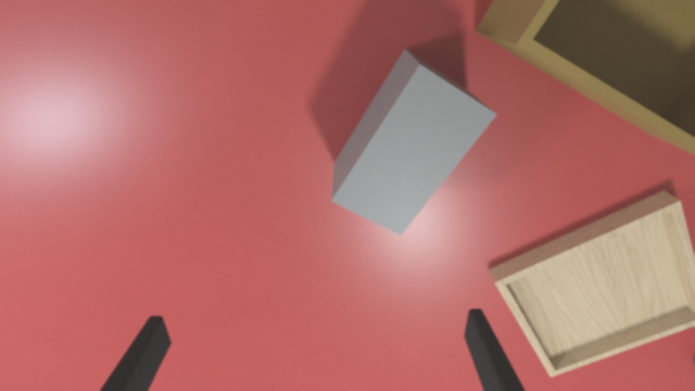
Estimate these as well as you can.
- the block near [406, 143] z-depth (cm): 20.5
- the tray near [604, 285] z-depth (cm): 32.3
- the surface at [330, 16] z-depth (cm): 22.5
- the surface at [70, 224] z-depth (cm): 29.6
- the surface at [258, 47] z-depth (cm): 23.3
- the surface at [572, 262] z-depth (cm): 31.1
